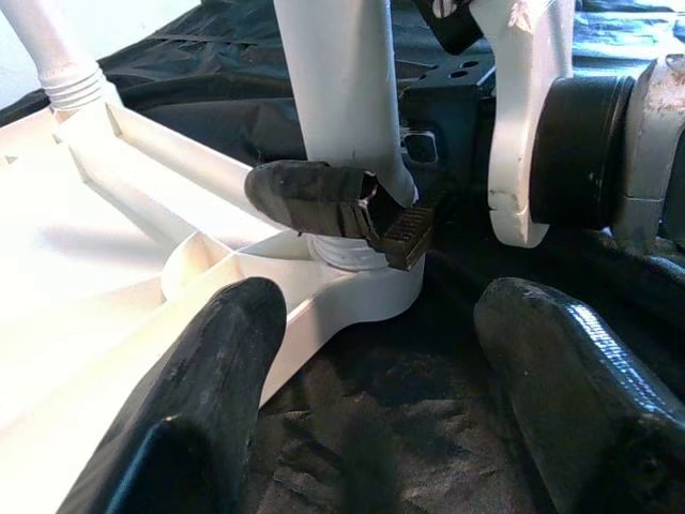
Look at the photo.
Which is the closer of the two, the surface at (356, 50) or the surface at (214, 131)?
surface at (356, 50)
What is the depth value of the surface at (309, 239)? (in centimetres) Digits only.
19.9
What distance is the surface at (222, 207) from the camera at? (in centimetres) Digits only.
27.5
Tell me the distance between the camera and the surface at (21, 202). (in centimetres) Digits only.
30.6
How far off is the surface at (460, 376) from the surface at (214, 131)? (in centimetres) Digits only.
28.2
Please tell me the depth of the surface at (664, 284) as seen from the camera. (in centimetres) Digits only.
18.3
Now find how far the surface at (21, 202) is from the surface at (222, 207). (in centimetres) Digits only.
15.3
